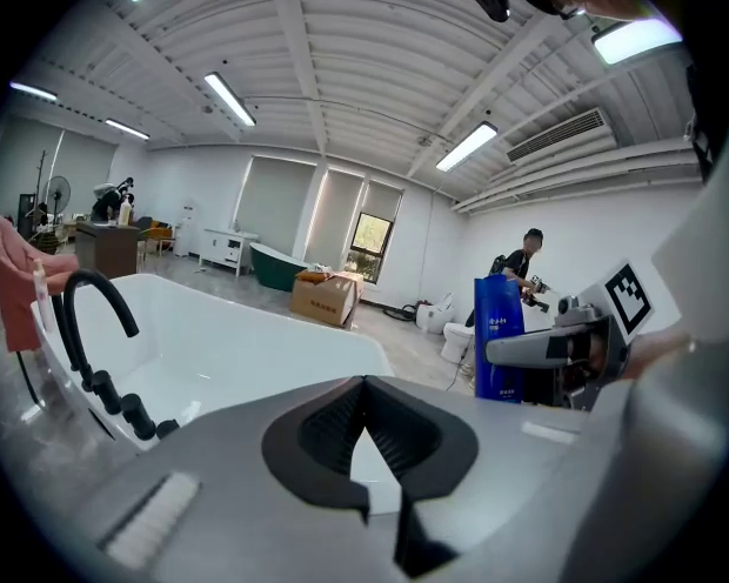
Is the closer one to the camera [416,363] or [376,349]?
[376,349]

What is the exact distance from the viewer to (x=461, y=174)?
265.9cm

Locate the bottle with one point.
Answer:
[499, 332]

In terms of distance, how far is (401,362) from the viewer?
1867mm

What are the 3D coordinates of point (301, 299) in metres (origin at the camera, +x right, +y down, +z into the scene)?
(-0.824, 0.100, 2.246)

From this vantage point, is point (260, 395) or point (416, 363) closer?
point (260, 395)

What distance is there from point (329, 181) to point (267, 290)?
2.576 metres

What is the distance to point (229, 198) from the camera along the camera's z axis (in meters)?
3.075

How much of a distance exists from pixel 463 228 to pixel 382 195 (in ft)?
6.552

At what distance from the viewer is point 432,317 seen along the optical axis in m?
3.060

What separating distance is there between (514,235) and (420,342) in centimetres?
234.5

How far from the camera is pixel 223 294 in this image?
2.118 meters

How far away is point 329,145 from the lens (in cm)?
285.3

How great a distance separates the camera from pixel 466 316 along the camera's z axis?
308.5 centimetres

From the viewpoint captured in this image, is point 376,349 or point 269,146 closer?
point 376,349

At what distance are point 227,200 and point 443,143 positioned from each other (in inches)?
169.96

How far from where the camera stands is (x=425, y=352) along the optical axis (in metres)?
2.274

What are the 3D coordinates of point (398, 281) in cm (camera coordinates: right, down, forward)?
(73.2, -22.0, 382.3)
